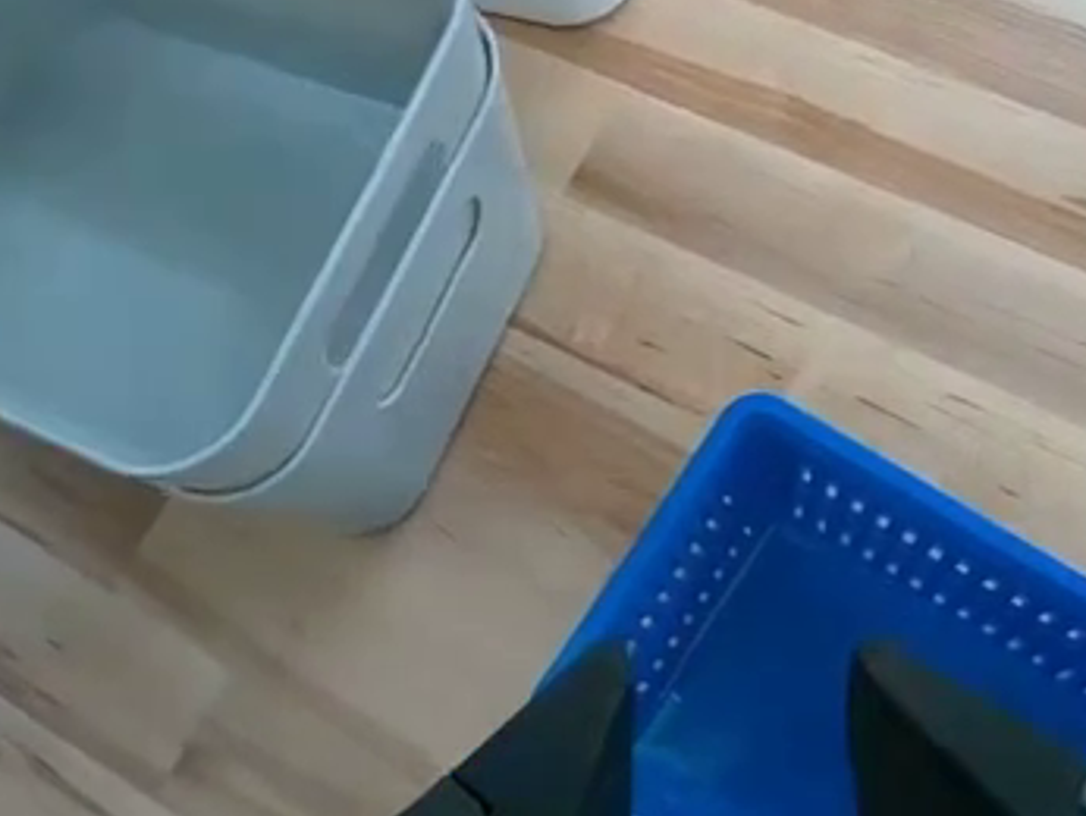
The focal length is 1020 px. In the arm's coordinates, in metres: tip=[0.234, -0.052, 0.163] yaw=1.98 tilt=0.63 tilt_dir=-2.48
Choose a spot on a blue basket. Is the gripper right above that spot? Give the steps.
Blue basket: at (808, 553)
Spot straight below the gripper: (796, 735)
Error right in the image ≈ 0.005 m
Error up in the image ≈ 0.048 m
Image right, in the arm's axes = (cos(yaw), sin(yaw)) = (cos(1.98), sin(1.98)) = (-0.398, 0.917)
Image up, in the arm's axes = (-sin(yaw), cos(yaw)) = (-0.917, -0.398)
Move = error right · image right + error up · image up = 0.005 · (-0.398, 0.917) + 0.048 · (-0.917, -0.398) = (-0.046, -0.015) m
Target = tip + move = (0.234, -0.052) + (-0.046, -0.015) = (0.188, -0.067) m
Length of the move = √((-0.046)² + (-0.015)²) = 0.048 m
Lined up (within 0.02 m)? 0.048 ≥ 0.02, so no
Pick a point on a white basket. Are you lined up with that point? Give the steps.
White basket: at (98, 152)
Spot straight below the gripper: (796, 735)
Error right in the image ≈ -0.232 m
Error up in the image ≈ 0.198 m
Image right, in the arm's axes = (cos(yaw), sin(yaw)) = (cos(1.98), sin(1.98)) = (-0.398, 0.917)
Image up, in the arm's axes = (-sin(yaw), cos(yaw)) = (-0.917, -0.398)
Move = error right · image right + error up · image up = -0.232 · (-0.398, 0.917) + 0.198 · (-0.917, -0.398) = (-0.089, -0.292) m
Target = tip + move = (0.234, -0.052) + (-0.089, -0.292) = (0.145, -0.344) m
Length of the move = √((-0.089)² + (-0.292)²) = 0.305 m
Lined up (within 0.02 m)? 0.305 ≥ 0.02, so no
